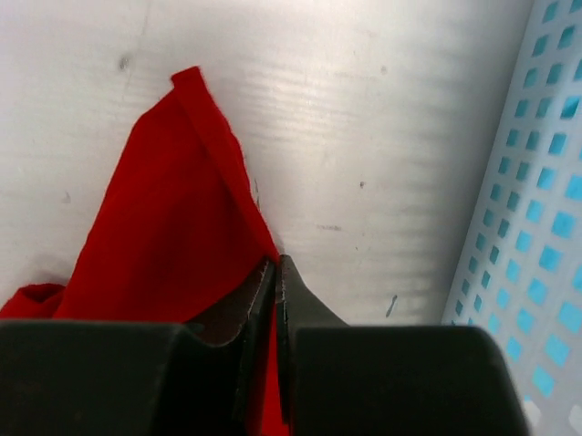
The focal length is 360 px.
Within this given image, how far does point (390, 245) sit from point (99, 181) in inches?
4.75

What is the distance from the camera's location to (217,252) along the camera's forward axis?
140mm

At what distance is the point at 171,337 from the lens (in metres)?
0.033

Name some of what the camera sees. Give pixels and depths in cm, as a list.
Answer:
- red cloth [154, 227]: 13.1 cm

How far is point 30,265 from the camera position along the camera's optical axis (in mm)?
129

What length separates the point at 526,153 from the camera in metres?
0.121

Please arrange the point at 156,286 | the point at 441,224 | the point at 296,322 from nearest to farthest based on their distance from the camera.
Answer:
the point at 296,322
the point at 156,286
the point at 441,224

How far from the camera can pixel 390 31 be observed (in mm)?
131

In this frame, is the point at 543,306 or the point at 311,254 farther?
the point at 311,254

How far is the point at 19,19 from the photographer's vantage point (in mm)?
106

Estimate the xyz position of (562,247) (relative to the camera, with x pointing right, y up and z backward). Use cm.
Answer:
(7.4, -0.8, -9.7)

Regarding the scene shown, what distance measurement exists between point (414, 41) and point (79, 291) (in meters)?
0.156

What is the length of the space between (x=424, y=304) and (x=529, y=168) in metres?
0.085

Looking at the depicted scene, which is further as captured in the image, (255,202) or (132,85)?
(255,202)

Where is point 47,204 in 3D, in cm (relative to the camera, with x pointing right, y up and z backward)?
(-8.5, 0.5, -12.4)

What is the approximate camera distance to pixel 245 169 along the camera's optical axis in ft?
0.440

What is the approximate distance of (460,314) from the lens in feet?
0.498

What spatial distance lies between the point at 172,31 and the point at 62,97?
4.1 cm
